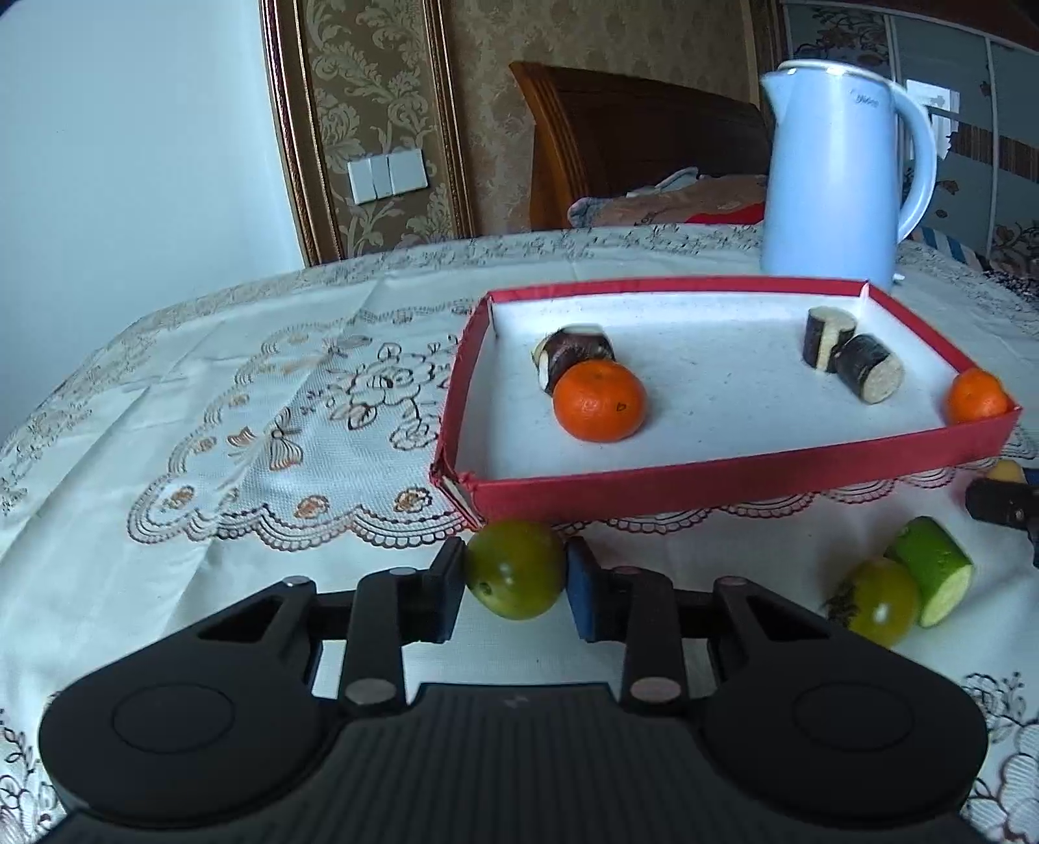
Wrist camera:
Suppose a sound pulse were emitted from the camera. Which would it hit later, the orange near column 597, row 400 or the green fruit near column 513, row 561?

the orange

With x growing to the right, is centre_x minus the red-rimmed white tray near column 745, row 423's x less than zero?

yes

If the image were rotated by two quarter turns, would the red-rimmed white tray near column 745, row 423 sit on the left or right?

left

